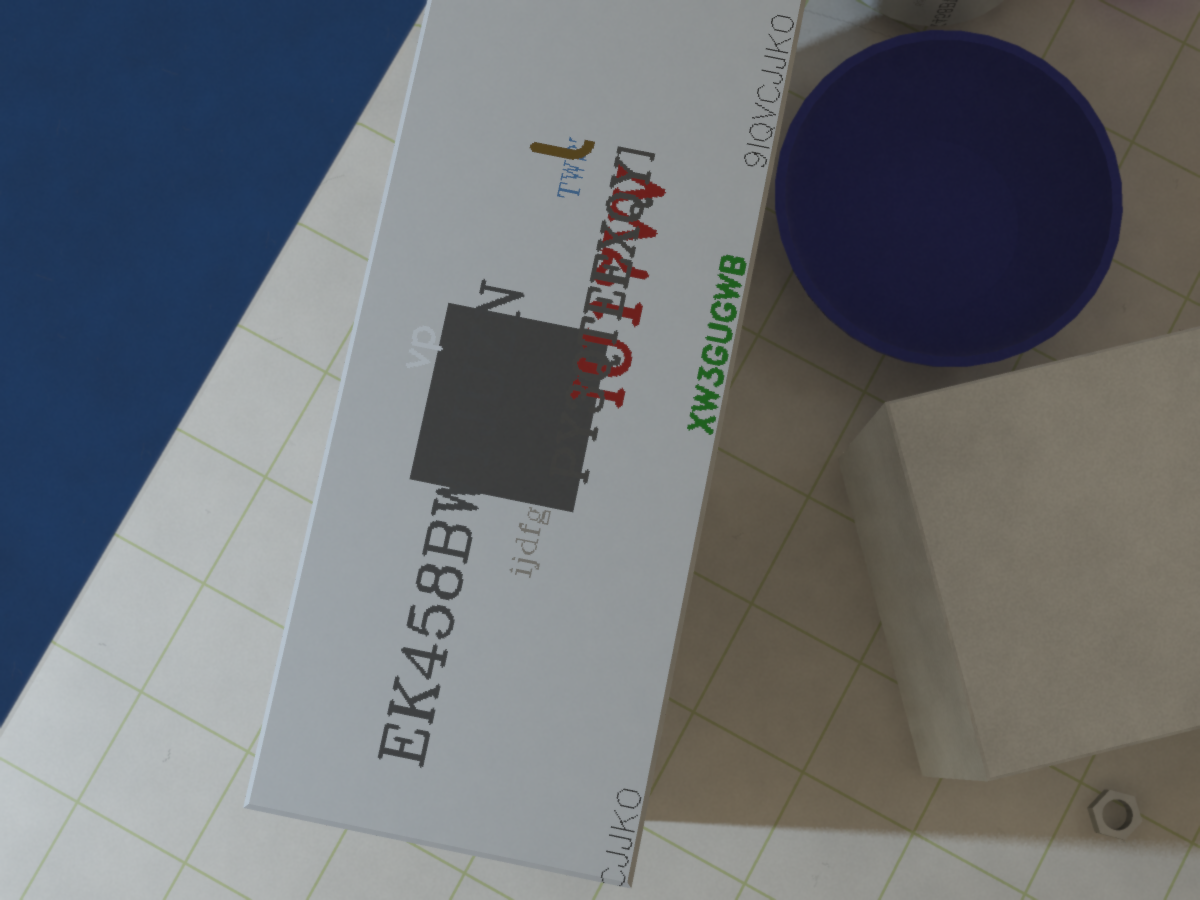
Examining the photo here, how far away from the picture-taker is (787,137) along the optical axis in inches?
22.26

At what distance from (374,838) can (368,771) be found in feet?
0.969

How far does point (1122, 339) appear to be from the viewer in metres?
0.592

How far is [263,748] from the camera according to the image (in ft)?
0.928

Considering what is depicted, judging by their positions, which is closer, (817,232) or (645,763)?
(645,763)

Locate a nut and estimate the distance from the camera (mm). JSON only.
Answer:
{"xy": [1130, 812], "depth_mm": 565}

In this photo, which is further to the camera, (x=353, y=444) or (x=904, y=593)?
(x=904, y=593)

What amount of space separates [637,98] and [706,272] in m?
0.029

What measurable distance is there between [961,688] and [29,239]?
1.079 m

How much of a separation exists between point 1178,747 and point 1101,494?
124 millimetres

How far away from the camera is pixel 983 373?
1.936 feet

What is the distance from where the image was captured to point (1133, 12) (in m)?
0.608

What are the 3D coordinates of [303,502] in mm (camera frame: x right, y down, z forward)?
(-89, 16, 583)

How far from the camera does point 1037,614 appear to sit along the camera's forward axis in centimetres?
48.1

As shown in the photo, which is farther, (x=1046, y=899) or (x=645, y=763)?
(x=1046, y=899)

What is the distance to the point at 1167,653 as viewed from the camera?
480 millimetres

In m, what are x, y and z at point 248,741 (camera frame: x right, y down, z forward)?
(-0.104, 0.086, 0.572)

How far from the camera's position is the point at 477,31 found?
30.0 cm

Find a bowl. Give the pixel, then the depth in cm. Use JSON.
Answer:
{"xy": [948, 198], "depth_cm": 59.4}
